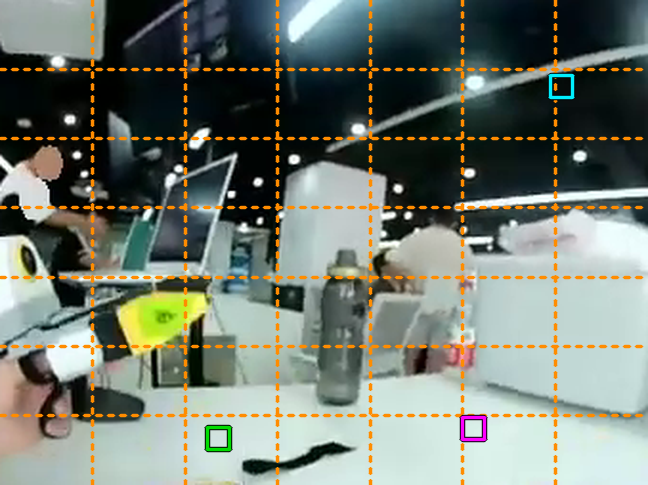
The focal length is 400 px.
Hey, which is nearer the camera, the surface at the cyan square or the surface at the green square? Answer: Comparing how far the surface at the cyan square and the surface at the green square are from the camera, the nearer is the surface at the green square.
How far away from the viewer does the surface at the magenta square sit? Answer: In this image, the depth of the surface at the magenta square is roughly 49cm.
